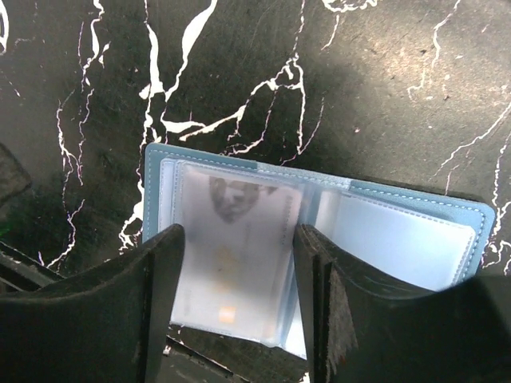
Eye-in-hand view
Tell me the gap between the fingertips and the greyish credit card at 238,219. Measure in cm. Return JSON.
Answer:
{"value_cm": 0.5}
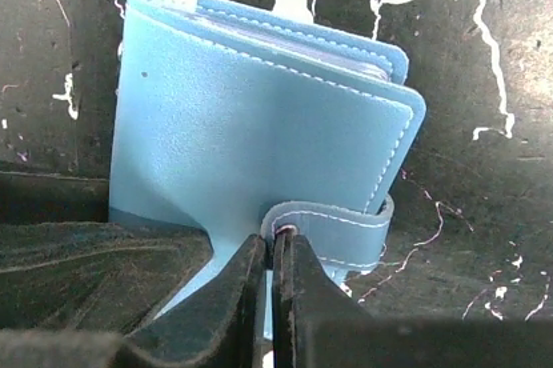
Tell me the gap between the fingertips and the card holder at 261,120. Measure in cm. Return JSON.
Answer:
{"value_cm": 3.8}
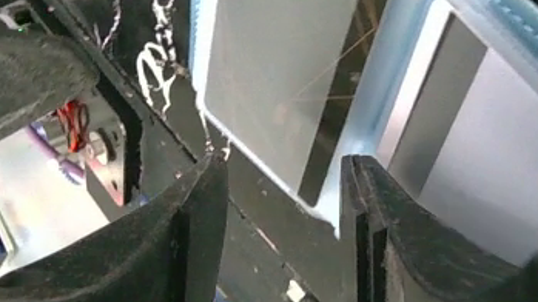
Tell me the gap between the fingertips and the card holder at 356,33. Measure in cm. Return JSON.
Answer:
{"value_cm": 3.7}
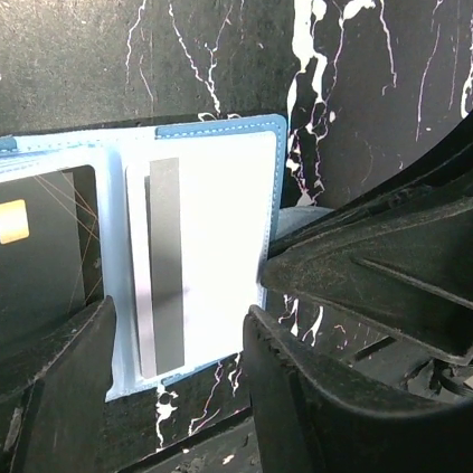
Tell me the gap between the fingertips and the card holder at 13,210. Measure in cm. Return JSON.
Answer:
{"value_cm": 6.2}
